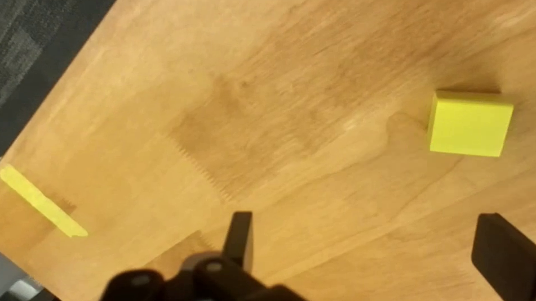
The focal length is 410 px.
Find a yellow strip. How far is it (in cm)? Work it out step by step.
Location: (43, 201)
Edges: (1, 168), (81, 237)
Size in pixels = √((81 - 1)² + (237 - 168)²) = 106 px
Real size ≈ 9.0 cm
Depth = focal length × real size / size in pixels = 410 × 9.0 / 106 = 34.8 cm
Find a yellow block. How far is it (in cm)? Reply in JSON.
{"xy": [470, 126], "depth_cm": 20.3}
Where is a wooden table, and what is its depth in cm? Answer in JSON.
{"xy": [283, 171], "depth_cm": 28.3}
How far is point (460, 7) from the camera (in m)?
0.20
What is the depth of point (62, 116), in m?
0.31
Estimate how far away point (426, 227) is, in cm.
27.6
